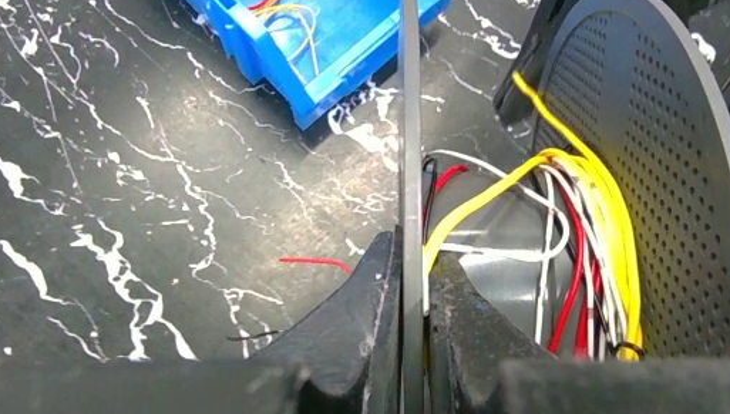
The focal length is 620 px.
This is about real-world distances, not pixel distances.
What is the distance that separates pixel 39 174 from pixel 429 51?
30.0 centimetres

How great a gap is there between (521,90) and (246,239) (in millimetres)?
225

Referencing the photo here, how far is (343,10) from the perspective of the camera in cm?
48.8

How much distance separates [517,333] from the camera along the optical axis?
83mm

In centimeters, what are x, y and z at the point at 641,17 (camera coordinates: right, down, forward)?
(7.4, -5.1, 15.6)

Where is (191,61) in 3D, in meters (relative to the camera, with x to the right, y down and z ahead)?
(-0.131, -0.111, 0.478)

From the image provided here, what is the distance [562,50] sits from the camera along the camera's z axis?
22.9 cm

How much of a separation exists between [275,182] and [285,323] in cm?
10.1

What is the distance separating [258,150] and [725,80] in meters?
0.39

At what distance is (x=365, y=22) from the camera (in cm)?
48.7

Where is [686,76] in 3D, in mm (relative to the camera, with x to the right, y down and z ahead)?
(72, -29, 130)

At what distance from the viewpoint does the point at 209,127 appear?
46.8 centimetres

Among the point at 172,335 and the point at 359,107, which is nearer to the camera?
the point at 172,335

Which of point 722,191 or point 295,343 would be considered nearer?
point 295,343

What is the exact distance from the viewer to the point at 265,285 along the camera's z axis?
17.48 inches

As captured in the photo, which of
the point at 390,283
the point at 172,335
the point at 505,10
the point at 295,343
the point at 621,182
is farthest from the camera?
the point at 505,10

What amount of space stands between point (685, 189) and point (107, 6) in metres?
0.47

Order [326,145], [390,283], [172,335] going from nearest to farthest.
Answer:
1. [390,283]
2. [172,335]
3. [326,145]

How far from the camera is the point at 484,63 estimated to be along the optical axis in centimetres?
48.7

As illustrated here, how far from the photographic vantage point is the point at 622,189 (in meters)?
0.17

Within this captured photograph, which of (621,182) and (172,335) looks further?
(172,335)

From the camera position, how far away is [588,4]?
196 millimetres

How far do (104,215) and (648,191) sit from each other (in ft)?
1.29
